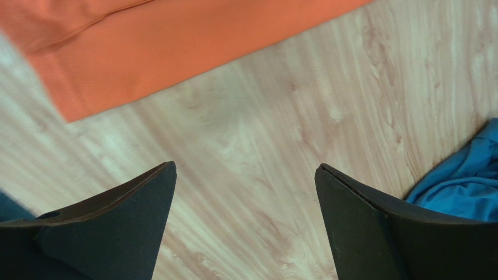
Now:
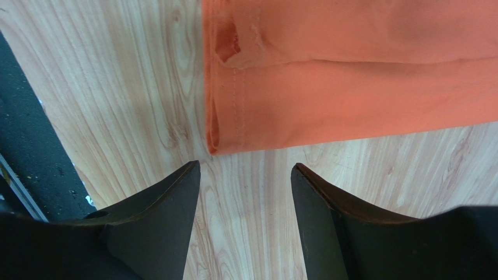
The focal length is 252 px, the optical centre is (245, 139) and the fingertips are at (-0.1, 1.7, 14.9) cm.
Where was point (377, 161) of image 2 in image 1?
[268, 81]
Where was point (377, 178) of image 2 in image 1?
[283, 99]
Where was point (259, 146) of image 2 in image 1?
[114, 103]
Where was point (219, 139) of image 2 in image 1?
[67, 110]
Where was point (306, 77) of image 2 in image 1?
[113, 30]
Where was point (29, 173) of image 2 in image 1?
out of view
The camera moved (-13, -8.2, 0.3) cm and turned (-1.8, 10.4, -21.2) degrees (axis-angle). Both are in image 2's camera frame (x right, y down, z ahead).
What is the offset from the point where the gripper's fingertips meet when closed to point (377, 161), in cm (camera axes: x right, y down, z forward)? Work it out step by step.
Same point in image 1: (268, 81)
Lens distortion: small
With the camera's turn undone = (268, 81) rotated by (1.8, -10.4, 21.2) degrees = (244, 77)
Parallax in x = 244 - 377 = -133 px
Pixels from centre = 244 - 245 = -1 px
Depth = (focal length × move right - pixels from centre × move ahead) / parallax = (252 × (-13) - (-1) × 0.3) / (-133) = (-3276 - (-0.3)) / (-133) = -3275.7 / (-133) = 24.6 cm
Right of the camera = (x - centre x) × depth / focal length = (377 - 245) × 24.6 / 252 = 12.9 cm
Down from the camera = (y - centre y) × depth / focal length = (161 - 139) × 24.6 / 252 = 2.1 cm
From the fingertips = (right, down, depth) - fingertips = (12.9, 2.1, 24.6) - (-0.1, 1.7, 14.9) = (13.0, 0.4, 9.7) cm
Between the fingers? no
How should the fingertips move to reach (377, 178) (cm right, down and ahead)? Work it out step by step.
Same point in image 1: (283, 99)
Lens distortion: small
With the camera's turn undone = (283, 99) rotated by (1.8, -10.4, 21.2) degrees = (251, 100)
Parallax in x = 251 - 377 = -126 px
Pixels from centre = 251 - 245 = 6 px
Depth = (focal length × move right - pixels from centre × move ahead) / parallax = (252 × (-13) - 6 × 0.3) / (-126) = (-3276 - 1.8) / (-126) = -3277.8 / (-126) = 26.0 cm
Right of the camera = (x - centre x) × depth / focal length = (377 - 245) × 26.0 / 252 = 13.6 cm
Down from the camera = (y - centre y) × depth / focal length = (178 - 139) × 26.0 / 252 = 4.0 cm
From the fingertips = (right, down, depth) - fingertips = (13.6, 4.0, 26.0) - (-0.1, 1.7, 14.9) = (13.7, 2.3, 11.1) cm
Between the fingers? no
